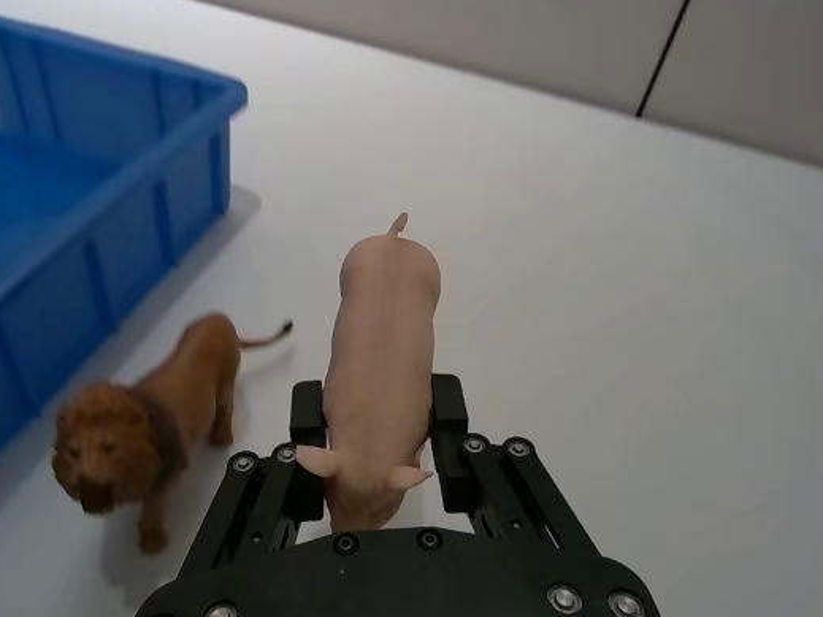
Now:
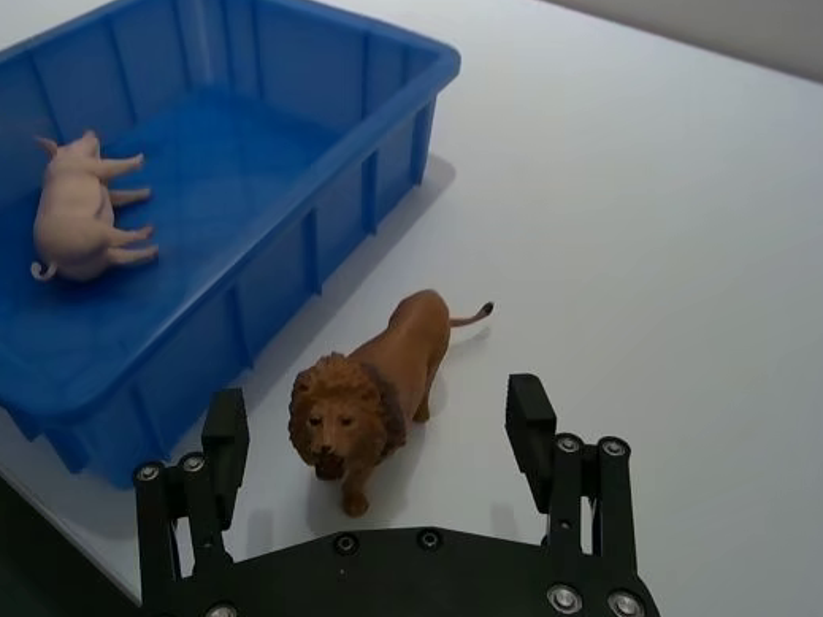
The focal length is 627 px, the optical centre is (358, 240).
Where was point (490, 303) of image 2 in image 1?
[290, 322]
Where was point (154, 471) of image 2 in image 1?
on the gripper
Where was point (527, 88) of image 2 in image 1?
[331, 119]
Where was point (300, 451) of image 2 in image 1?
[64, 487]
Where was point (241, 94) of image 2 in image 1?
[36, 139]
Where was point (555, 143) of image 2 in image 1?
[357, 168]
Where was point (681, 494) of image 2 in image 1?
hidden
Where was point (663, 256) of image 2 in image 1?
[456, 262]
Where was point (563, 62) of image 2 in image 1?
[365, 95]
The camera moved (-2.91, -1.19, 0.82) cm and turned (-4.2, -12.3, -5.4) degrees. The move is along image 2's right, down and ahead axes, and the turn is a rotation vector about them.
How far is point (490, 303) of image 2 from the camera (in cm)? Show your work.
Match in image 1: (290, 322)
Lens distortion: small
Corrected for the turn = (290, 322) rotated by (4.2, 12.3, 5.4) degrees = (420, 275)
Parallax in x = 420 - 490 = -70 px
Pixels from centre = 420 - 358 = 62 px
Depth = (focal length * move right - pixels from centre * move ahead) / parallax = (627 * (-2.91) - 62 * 0.82) / (-70) = (-1824.57 - 50.84) / (-70) = -1875.41 / (-70) = 26.8 cm
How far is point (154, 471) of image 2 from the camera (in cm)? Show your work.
Match in image 1: it moves with the camera, so can't triangulate
Depth by eye ~ 14.4 cm
